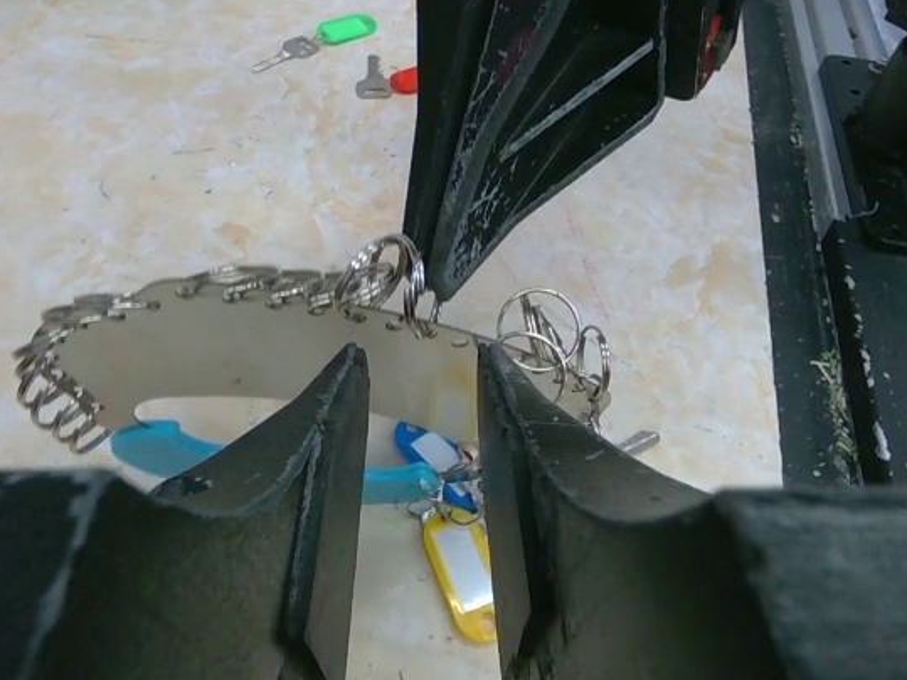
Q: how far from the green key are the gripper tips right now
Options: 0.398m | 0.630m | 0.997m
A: 0.398m
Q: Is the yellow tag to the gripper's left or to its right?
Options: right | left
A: right
